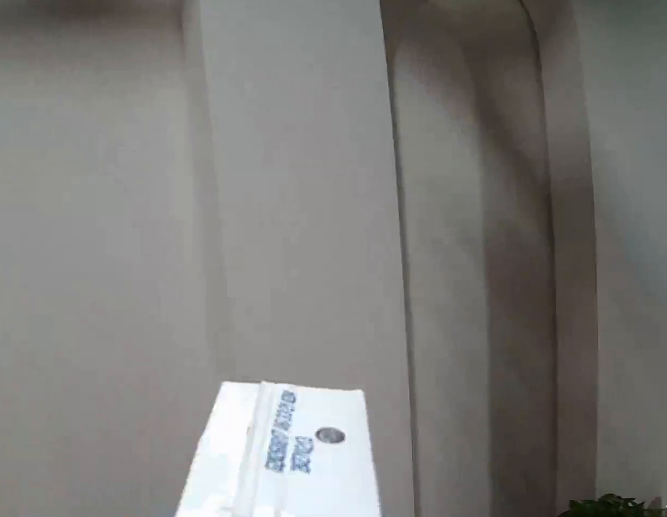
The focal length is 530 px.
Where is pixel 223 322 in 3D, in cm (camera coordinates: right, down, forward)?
(-27.3, 15.0, 130.9)

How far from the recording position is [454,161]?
182.3 cm

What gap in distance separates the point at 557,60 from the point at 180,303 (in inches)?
61.68

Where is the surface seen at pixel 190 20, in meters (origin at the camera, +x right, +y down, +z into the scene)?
(-0.349, -0.601, 1.345)

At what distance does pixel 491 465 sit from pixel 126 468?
50.65 inches

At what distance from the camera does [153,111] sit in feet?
4.556

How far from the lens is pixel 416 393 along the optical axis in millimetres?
1714

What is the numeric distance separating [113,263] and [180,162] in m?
0.323

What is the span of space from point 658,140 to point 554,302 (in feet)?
2.445

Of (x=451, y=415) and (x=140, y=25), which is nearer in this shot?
(x=140, y=25)

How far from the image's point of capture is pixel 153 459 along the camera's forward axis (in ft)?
4.331

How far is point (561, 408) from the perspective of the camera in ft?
6.413

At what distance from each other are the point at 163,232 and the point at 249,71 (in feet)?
1.489

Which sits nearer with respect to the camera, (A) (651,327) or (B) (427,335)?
(B) (427,335)

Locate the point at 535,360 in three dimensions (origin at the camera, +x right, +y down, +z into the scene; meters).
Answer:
(0.759, 0.362, 1.951)

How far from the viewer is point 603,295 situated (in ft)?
6.053

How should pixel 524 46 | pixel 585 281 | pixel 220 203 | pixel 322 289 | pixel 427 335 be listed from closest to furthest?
1. pixel 220 203
2. pixel 322 289
3. pixel 427 335
4. pixel 585 281
5. pixel 524 46

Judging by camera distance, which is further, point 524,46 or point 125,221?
point 524,46

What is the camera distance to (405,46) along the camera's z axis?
1762 mm

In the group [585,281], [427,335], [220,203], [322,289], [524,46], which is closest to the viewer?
[220,203]

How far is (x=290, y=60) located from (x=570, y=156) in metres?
1.095

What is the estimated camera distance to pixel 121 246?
1330 mm

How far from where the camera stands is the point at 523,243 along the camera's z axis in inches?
76.61
